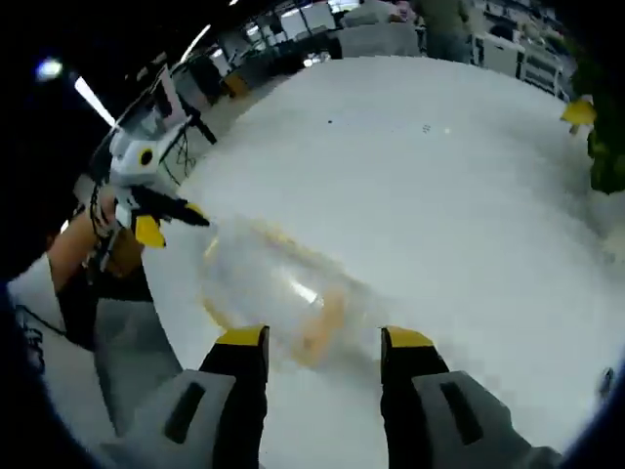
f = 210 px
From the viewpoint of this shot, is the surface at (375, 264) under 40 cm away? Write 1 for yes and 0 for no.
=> 1
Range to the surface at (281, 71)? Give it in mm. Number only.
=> 3594
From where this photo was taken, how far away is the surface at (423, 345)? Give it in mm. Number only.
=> 77
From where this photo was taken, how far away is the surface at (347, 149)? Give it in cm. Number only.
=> 34.6
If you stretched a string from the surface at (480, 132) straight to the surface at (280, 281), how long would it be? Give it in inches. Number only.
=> 17.0
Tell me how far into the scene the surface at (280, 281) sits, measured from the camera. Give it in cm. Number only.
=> 26.9
